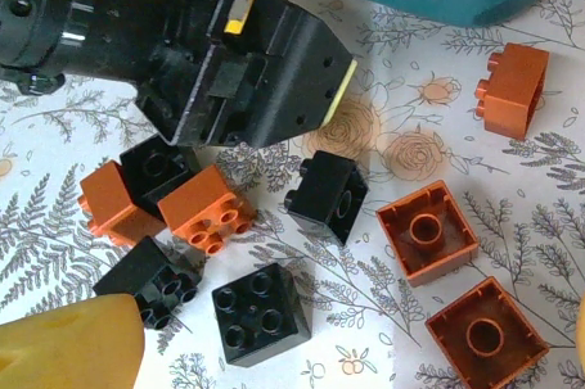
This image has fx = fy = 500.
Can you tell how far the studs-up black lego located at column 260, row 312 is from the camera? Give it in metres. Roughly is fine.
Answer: 0.20 metres
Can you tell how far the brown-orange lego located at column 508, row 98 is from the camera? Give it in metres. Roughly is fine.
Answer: 0.22 metres
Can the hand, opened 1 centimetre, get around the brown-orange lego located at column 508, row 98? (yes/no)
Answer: no
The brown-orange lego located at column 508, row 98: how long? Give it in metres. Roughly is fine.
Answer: 0.04 metres
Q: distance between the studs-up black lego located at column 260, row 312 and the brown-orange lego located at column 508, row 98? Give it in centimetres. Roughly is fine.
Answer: 14 centimetres
